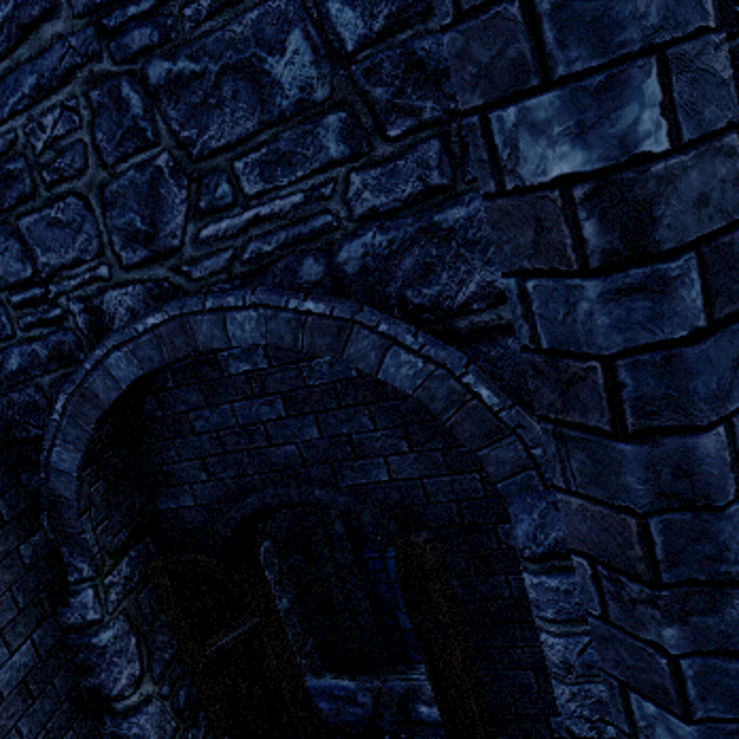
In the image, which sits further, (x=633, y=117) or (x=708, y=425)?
(x=708, y=425)

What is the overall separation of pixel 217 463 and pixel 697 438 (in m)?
3.80

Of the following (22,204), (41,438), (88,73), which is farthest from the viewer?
(41,438)

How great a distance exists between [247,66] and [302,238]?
87cm

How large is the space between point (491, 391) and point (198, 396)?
7.14 feet

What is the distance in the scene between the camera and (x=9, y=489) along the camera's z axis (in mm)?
4341

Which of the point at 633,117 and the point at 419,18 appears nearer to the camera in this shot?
the point at 633,117

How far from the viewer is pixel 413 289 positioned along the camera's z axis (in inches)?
135

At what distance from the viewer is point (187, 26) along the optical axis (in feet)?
10.5

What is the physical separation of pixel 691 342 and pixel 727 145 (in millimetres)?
395

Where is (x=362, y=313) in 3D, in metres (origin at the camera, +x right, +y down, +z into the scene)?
(-0.06, -0.29, 3.44)

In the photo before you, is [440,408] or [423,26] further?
[440,408]

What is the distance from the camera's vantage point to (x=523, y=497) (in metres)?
3.63

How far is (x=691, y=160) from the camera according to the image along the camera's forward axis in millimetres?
1433

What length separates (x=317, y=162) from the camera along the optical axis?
331 centimetres

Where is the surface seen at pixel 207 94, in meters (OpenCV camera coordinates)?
(-0.83, -1.38, 3.29)

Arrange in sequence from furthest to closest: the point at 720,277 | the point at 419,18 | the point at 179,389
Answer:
the point at 179,389 → the point at 419,18 → the point at 720,277

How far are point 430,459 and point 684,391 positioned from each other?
9.93 ft

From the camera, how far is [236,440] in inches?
187

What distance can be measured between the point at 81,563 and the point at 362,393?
7.41 ft

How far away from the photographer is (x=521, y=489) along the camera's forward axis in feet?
11.9

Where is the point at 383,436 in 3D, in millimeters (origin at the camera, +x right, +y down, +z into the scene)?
(55, 430, 4506)

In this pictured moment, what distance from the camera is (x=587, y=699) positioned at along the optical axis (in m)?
3.76
